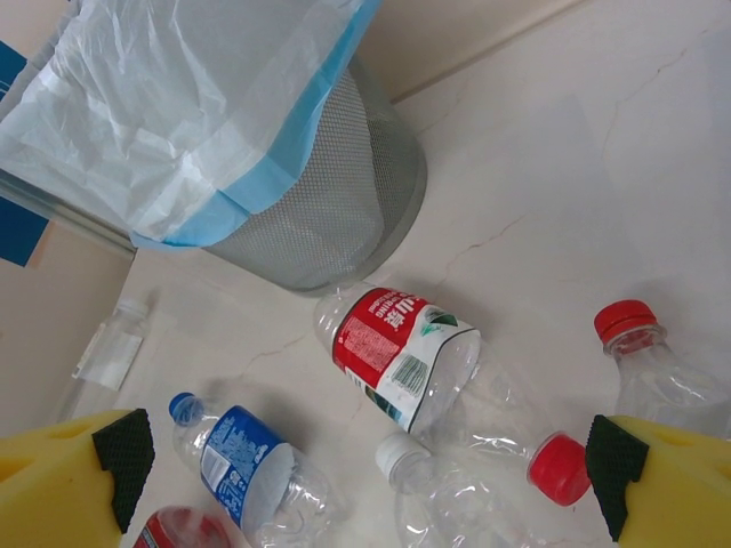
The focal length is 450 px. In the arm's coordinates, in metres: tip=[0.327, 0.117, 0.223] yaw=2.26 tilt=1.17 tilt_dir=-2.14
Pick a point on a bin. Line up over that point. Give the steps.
Bin: pixel (320, 217)
Where the gripper would land: (601, 520)
Error right in the picture: about -0.141 m
Error up in the picture: about 0.224 m
Picture right, in the arm's axes = (cos(yaw), sin(yaw)) = (cos(2.26), sin(2.26)) = (-0.636, 0.772)
Picture up, in the arm's axes = (-sin(yaw), cos(yaw)) = (-0.772, -0.636)
Move = error right * picture right + error up * picture up = -0.141 * (-0.636, 0.772) + 0.224 * (-0.772, -0.636) = (-0.083, -0.251) m
Target = tip + move = (0.327, 0.117) + (-0.083, -0.251) = (0.244, -0.134) m
Length of the move = sqrt((-0.083)^2 + (-0.251)^2) = 0.264 m
Lined up before moving (within 0.02 m)? 0.264 >= 0.02, so no
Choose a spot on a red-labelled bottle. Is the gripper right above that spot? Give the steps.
Red-labelled bottle: pixel (400, 348)
Where the gripper would land: (601, 520)
Error right in the picture: about -0.096 m
Error up in the picture: about 0.110 m
Picture right, in the arm's axes = (cos(yaw), sin(yaw)) = (cos(2.26), sin(2.26)) = (-0.636, 0.772)
Picture up, in the arm's axes = (-sin(yaw), cos(yaw)) = (-0.772, -0.636)
Move = error right * picture right + error up * picture up = -0.096 * (-0.636, 0.772) + 0.110 * (-0.772, -0.636) = (-0.024, -0.144) m
Target = tip + move = (0.327, 0.117) + (-0.024, -0.144) = (0.303, -0.027) m
Length of the move = sqrt((-0.024)^2 + (-0.144)^2) = 0.146 m
Lined up (within 0.02 m)? 0.146 >= 0.02, so no
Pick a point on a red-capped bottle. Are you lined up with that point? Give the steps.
Red-capped bottle: pixel (640, 354)
Where the gripper would land: (601, 520)
Error right in the picture: about 0.045 m
Error up in the picture: about 0.073 m
Picture right, in the arm's axes = (cos(yaw), sin(yaw)) = (cos(2.26), sin(2.26)) = (-0.636, 0.772)
Picture up, in the arm's axes = (-sin(yaw), cos(yaw)) = (-0.772, -0.636)
Move = error right * picture right + error up * picture up = 0.045 * (-0.636, 0.772) + 0.073 * (-0.772, -0.636) = (-0.085, -0.012) m
Target = tip + move = (0.327, 0.117) + (-0.085, -0.012) = (0.242, 0.105) m
Length of the move = sqrt((-0.085)^2 + (-0.012)^2) = 0.086 m
Lined up (within 0.02 m)? 0.086 >= 0.02, so no
